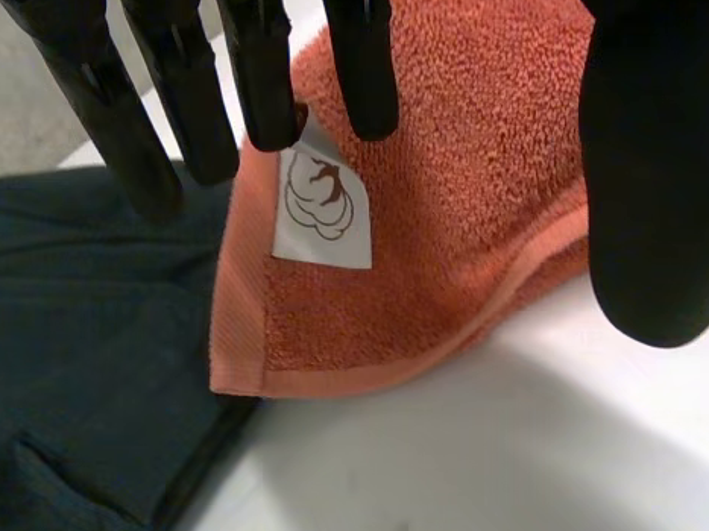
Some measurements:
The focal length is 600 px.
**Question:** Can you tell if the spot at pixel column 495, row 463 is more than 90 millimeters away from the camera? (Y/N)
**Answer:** Y

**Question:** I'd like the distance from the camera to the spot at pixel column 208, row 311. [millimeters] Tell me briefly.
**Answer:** Around 225 millimeters.

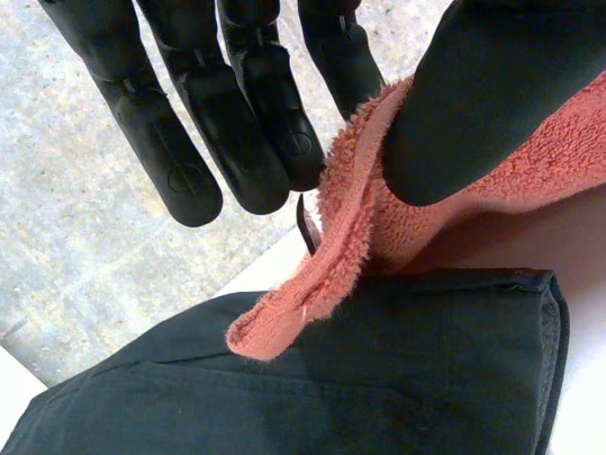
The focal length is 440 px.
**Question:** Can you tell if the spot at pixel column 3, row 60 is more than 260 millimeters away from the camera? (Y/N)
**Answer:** Y

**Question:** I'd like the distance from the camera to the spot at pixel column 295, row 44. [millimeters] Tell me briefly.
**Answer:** Around 624 millimeters.

